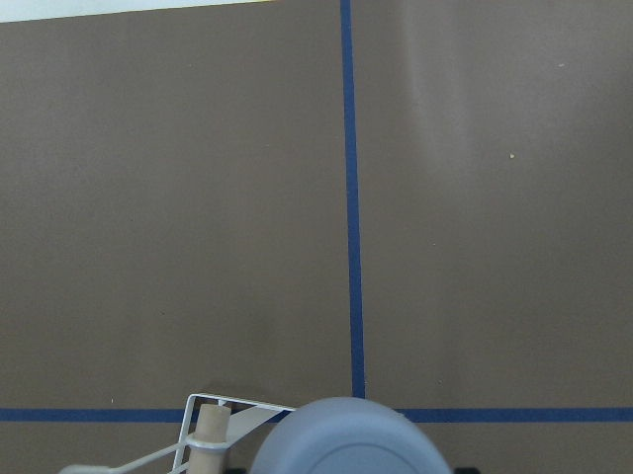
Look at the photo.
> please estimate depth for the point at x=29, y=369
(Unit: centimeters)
Approx. 39.0 cm.
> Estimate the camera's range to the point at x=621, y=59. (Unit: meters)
Approx. 0.415 m.
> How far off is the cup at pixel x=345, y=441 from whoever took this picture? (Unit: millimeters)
Approx. 191 mm.
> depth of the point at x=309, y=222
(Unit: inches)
Approx. 15.8 in.
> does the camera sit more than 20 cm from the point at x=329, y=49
Yes.
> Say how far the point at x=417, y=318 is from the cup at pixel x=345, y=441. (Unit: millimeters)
Approx. 194 mm.
